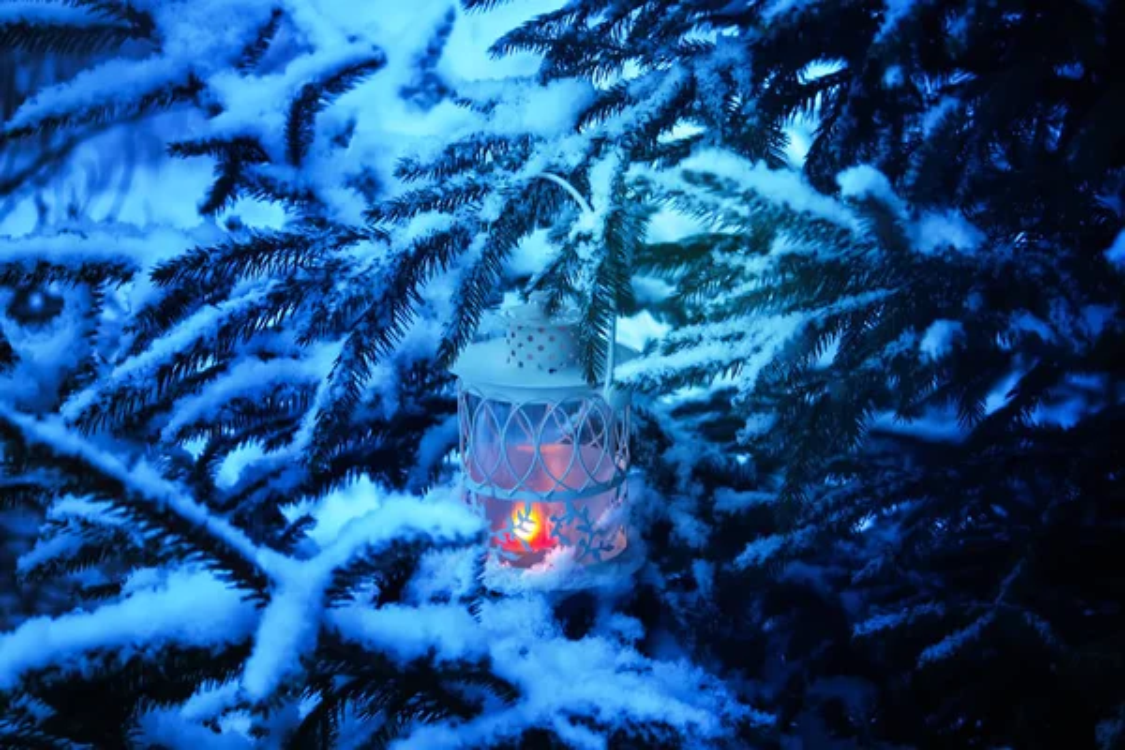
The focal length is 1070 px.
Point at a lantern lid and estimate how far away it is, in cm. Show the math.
Pixel: (529, 353)
Endpoints: (454, 362), (632, 349)
Size in the image = √((632 − 454)² + (362 − 349)²) = 178 px
Real size ≈ 9.2 cm
Distance from the camera = focal length × real size ÷ size in the image = 1070 × 9.2 ÷ 178 = 55.3 cm
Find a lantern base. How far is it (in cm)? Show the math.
Pixel: (563, 572)
Endpoints: (480, 578), (640, 567)
Size in the image = √((640 − 480)² + (578 − 567)²) = 160 px
Real size ≈ 8.6 cm
Distance from the camera = focal length × real size ÷ size in the image = 1070 × 8.6 ÷ 160 = 57.5 cm
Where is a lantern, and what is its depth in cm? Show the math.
Pixel: (542, 443)
Endpoints: (512, 308), (576, 561)
Size in the image = √((576 − 512)² + (561 − 308)²) = 261 px
Real size ≈ 14.5 cm
Distance from the camera = focal length × real size ÷ size in the image = 1070 × 14.5 ÷ 261 = 59.4 cm
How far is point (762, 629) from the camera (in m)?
0.58
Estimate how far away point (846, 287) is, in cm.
44.6
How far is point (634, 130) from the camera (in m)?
0.46
